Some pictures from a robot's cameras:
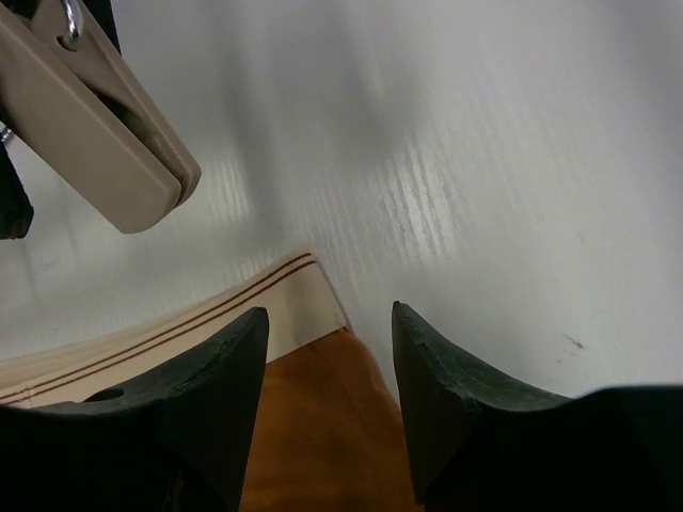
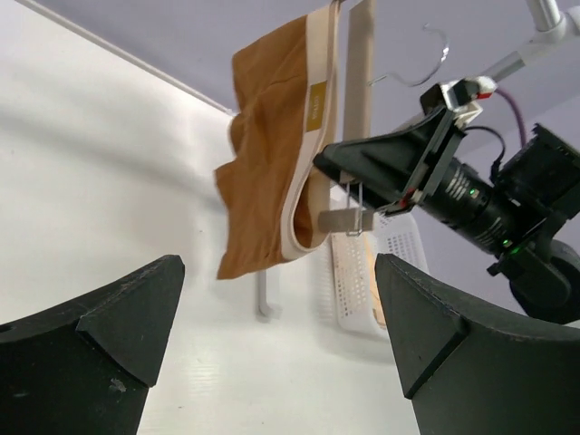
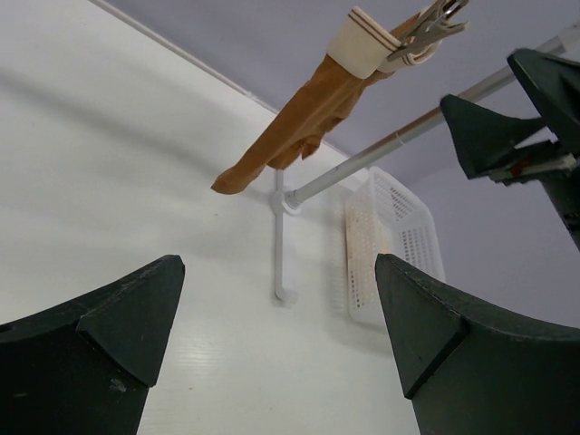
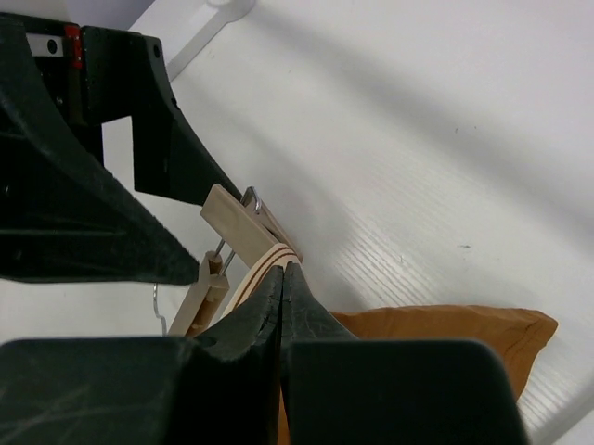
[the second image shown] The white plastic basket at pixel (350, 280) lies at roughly 69 cm from the camera.
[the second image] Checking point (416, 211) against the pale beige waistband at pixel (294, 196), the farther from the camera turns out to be point (416, 211).
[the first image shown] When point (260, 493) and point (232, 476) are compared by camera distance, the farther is point (260, 493).
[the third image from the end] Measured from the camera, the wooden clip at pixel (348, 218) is 32 cm away.
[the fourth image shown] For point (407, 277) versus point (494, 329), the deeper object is point (407, 277).
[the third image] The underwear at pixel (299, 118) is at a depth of 32 cm.
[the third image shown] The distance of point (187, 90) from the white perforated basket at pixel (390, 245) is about 59 cm.
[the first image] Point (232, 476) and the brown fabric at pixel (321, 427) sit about 8 cm from each other.
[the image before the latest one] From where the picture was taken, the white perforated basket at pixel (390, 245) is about 89 cm away.
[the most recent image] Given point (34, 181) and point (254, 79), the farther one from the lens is point (254, 79).
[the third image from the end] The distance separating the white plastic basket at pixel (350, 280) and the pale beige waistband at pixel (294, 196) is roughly 40 cm.
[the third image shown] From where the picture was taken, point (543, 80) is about 24 cm away.
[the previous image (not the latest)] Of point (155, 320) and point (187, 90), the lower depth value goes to point (155, 320).
